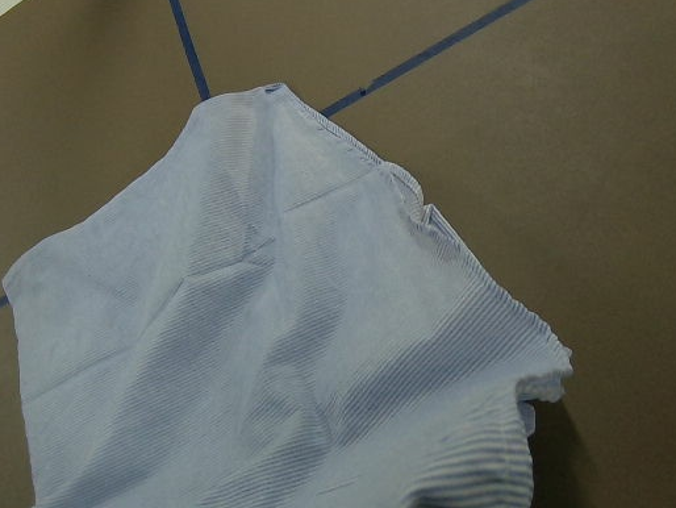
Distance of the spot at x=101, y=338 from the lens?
0.489 m.
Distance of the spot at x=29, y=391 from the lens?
0.496 m.
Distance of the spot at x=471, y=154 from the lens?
0.425 m.
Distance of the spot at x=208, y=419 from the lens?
0.427 m.
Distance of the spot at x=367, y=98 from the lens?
0.480 m.
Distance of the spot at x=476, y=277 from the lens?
0.373 m.
